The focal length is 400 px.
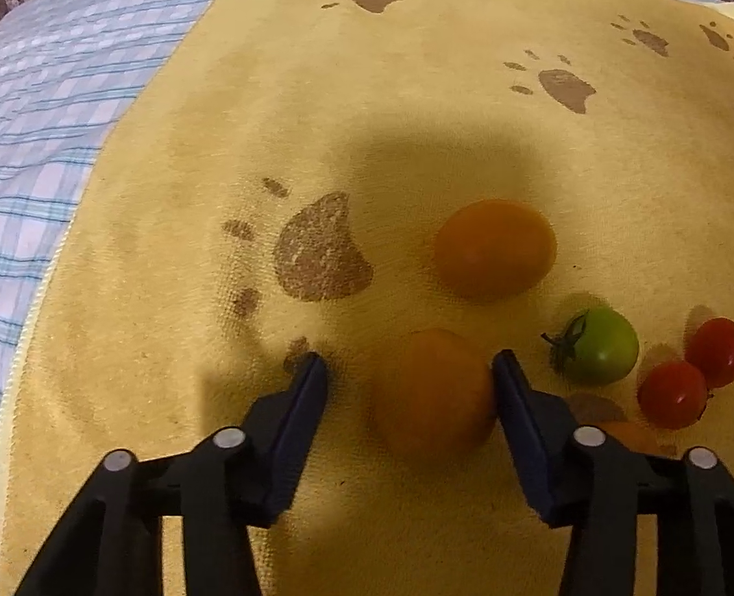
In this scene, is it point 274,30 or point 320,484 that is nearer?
point 320,484

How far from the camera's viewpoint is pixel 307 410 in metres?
0.103

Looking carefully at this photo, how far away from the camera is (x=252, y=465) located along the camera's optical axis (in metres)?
0.078

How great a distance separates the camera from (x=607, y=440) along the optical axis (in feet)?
0.235

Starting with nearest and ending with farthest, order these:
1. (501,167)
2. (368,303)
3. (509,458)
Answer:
(509,458) < (368,303) < (501,167)

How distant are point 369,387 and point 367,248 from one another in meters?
0.050

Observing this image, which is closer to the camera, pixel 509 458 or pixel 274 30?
pixel 509 458

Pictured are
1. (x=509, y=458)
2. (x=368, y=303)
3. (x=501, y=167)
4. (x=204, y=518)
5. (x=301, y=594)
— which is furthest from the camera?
(x=501, y=167)

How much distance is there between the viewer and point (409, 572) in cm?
10.1

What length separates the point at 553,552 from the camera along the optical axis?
101mm

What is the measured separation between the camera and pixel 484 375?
0.110 m

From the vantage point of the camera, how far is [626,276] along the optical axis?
0.141m

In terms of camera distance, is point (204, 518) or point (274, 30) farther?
point (274, 30)

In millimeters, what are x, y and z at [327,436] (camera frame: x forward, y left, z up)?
(119, 13, -43)

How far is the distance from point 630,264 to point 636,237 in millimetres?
16

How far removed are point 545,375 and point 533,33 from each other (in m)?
0.235

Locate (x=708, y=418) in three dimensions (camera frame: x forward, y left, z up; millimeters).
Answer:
(114, -136, -55)

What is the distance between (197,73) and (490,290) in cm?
20.5

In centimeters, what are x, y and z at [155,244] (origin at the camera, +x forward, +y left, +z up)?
(14.1, 8.4, 1.9)

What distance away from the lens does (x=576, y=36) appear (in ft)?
0.712

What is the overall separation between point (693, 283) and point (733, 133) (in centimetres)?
16.2

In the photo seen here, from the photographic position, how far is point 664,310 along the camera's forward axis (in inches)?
5.28

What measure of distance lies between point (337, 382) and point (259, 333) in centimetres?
3.1
